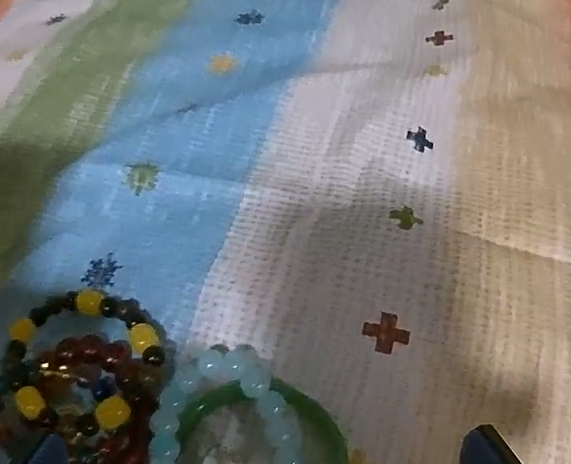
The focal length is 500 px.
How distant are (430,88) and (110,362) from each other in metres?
0.24

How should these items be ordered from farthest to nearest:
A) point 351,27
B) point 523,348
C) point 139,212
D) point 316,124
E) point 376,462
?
point 351,27
point 316,124
point 139,212
point 523,348
point 376,462

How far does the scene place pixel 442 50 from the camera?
315 millimetres

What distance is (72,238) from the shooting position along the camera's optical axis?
0.820 ft

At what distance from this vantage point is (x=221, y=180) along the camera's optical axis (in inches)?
10.25

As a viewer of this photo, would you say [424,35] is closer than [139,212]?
No

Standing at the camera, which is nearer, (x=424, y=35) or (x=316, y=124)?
(x=316, y=124)

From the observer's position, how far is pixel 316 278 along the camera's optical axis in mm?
222

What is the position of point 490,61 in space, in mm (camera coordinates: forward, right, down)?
(309, 140, -120)

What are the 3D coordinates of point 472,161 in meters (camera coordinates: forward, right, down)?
(0.256, 0.101, -0.040)

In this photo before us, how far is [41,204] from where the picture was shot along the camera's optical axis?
10.48 inches

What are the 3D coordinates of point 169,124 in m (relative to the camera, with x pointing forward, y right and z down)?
(0.290, -0.069, -0.066)

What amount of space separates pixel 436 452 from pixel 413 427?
0.01 m

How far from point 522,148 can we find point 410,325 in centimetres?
13.4

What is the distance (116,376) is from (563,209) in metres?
0.24

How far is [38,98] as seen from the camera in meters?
0.33

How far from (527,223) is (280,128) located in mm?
143

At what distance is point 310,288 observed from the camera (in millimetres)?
219

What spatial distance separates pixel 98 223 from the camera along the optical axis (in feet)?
0.83

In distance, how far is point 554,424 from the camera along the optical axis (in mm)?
175

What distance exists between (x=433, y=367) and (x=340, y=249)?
2.71 inches

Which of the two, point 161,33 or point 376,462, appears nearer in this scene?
point 376,462

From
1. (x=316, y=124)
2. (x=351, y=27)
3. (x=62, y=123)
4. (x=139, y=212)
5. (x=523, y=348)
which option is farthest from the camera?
(x=351, y=27)
